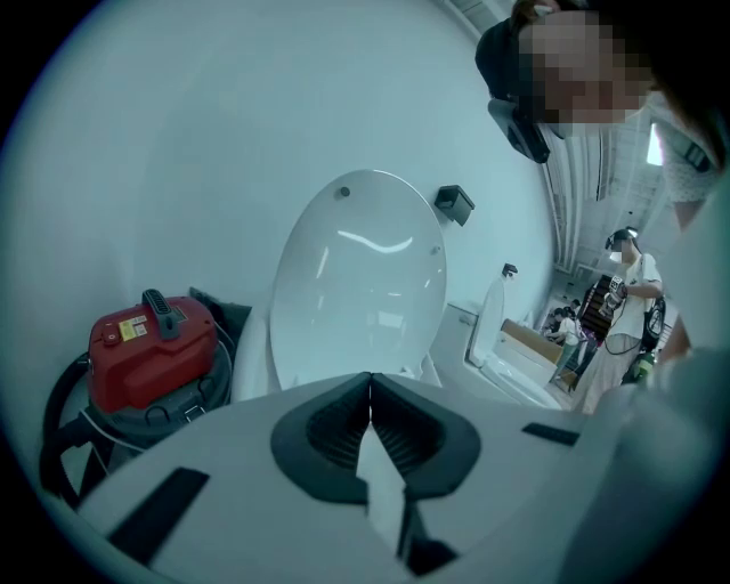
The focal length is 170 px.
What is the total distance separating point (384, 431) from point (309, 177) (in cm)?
61.6

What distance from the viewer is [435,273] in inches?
15.29

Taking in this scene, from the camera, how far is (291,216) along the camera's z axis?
488 mm

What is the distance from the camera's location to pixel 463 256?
0.929 metres

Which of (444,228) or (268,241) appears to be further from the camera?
(444,228)

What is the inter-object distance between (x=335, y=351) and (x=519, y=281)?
7.487 feet

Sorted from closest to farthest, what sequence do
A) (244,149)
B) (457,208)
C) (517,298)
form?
(244,149) → (457,208) → (517,298)

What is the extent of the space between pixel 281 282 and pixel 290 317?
0.164 ft

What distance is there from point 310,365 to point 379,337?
0.472 ft

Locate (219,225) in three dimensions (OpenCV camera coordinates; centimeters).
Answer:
(-43.1, -19.5, 39.8)

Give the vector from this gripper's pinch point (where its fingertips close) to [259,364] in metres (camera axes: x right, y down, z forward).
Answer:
(-0.147, 0.042, 0.085)

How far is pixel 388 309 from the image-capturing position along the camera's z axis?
1.116 ft

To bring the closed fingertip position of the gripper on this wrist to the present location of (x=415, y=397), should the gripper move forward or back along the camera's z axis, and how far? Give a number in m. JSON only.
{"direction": "back", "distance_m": 0.036}

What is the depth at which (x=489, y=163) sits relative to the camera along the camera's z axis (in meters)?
0.787

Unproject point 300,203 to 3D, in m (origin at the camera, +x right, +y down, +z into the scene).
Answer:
(-0.206, -0.276, 0.487)

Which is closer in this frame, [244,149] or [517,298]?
[244,149]

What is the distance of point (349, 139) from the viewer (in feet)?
1.534

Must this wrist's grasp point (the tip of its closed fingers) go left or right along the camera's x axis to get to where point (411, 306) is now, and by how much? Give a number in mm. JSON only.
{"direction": "right", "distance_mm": 91}

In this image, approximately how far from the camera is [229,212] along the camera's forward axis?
1.318ft

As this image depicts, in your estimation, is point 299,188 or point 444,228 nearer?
point 299,188

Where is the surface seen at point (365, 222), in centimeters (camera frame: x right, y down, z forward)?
(-0.1, -11.4, 27.4)

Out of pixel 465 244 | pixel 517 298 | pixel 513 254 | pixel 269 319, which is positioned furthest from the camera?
pixel 517 298

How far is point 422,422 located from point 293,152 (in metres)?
0.646

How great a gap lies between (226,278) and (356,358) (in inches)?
18.54

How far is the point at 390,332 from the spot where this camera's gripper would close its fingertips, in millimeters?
249

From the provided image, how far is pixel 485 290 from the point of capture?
120.8cm

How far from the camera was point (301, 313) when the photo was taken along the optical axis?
0.232m
